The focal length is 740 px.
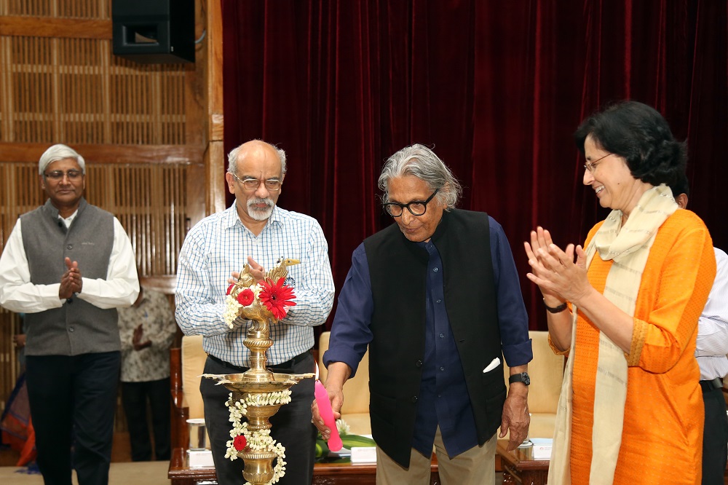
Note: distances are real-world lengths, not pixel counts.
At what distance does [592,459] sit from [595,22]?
3.52m

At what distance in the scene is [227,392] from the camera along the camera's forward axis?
2.48 metres

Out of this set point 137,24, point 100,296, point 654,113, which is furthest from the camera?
point 137,24

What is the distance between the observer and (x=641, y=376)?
1838mm

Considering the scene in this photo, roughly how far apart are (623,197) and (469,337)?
0.60 metres

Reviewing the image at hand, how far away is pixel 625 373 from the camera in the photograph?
1839 mm

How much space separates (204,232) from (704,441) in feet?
5.76

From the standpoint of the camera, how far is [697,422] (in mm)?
1813

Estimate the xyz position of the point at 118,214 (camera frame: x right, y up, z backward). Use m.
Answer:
(-1.67, 0.19, -5.07)

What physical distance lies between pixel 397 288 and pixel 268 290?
487 mm

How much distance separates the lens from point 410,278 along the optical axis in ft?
7.38

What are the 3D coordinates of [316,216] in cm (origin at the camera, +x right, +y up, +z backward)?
(-30, 16, -463)

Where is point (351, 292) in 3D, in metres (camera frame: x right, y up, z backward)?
(-0.04, -0.15, -2.29)

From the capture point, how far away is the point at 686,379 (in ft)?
6.00

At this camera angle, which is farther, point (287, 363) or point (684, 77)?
point (684, 77)

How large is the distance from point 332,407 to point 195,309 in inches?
26.7

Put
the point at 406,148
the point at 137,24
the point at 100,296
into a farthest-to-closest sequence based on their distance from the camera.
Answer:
1. the point at 137,24
2. the point at 100,296
3. the point at 406,148

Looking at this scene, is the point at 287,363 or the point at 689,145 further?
the point at 689,145

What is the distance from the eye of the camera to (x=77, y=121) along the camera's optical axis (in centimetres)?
504

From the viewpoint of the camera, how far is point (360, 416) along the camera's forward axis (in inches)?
165

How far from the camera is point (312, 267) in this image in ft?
8.79

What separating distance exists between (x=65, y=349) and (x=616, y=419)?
245 cm

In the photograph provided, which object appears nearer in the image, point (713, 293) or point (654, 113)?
point (654, 113)
